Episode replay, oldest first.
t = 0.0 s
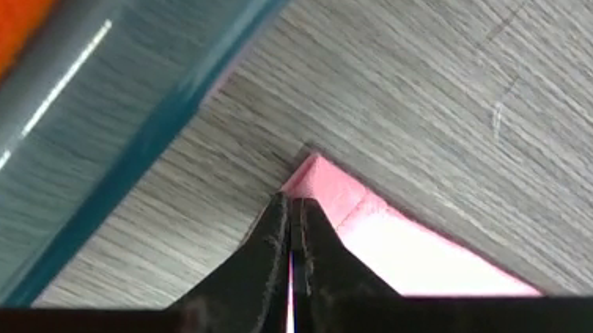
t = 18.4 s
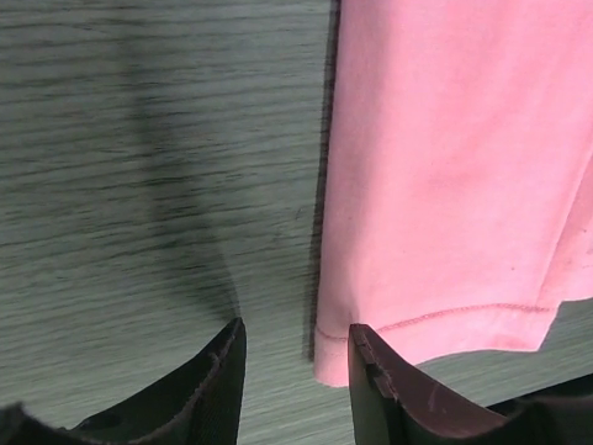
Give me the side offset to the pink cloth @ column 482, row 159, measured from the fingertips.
Right: 5.6 cm.
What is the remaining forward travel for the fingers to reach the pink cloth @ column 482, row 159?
3.7 cm.
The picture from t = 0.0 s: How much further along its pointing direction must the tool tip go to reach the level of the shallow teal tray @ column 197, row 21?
2.7 cm.
